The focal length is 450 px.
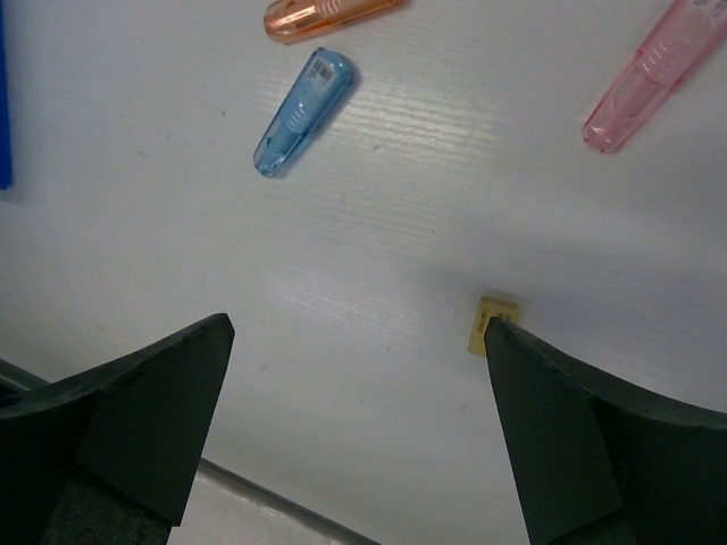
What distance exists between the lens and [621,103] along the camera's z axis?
0.207m

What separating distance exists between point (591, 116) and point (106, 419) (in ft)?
0.766

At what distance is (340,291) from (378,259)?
0.035 metres

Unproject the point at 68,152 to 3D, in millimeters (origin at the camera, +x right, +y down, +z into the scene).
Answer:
(-239, -91, 345)

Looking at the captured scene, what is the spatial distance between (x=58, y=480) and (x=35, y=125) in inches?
15.12

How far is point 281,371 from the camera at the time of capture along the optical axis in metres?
0.324

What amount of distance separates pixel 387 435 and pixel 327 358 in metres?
0.067

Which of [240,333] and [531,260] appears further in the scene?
[240,333]

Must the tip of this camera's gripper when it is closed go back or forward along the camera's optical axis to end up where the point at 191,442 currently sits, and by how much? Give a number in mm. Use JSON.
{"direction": "back", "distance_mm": 29}

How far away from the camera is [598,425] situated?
0.242 feet

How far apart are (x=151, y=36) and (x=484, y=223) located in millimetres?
252

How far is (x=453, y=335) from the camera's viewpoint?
0.272m

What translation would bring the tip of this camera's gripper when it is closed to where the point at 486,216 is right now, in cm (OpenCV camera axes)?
(6.9, -4.9, 10.0)

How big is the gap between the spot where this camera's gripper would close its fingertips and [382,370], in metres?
0.154

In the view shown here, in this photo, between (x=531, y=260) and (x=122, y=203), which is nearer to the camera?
(x=531, y=260)

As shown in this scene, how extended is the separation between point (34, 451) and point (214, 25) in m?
0.283

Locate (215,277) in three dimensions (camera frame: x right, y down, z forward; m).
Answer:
(-0.115, 0.006, 0.324)

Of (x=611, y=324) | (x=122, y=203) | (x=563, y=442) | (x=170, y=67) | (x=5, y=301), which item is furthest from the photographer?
(x=5, y=301)

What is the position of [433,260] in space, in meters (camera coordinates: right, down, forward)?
(0.036, -0.005, 0.266)

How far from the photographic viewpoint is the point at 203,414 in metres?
0.129

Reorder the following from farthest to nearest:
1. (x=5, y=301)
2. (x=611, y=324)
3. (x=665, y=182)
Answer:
(x=5, y=301) > (x=611, y=324) > (x=665, y=182)

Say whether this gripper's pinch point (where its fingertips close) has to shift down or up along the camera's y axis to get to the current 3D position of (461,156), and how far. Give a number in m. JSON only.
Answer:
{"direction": "up", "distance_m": 0.082}

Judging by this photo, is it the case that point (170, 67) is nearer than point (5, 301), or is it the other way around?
point (170, 67)

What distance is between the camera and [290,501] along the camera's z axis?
35.3cm

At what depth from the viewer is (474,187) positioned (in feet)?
0.813

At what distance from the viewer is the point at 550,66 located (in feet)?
0.727

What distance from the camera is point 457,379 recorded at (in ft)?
0.913
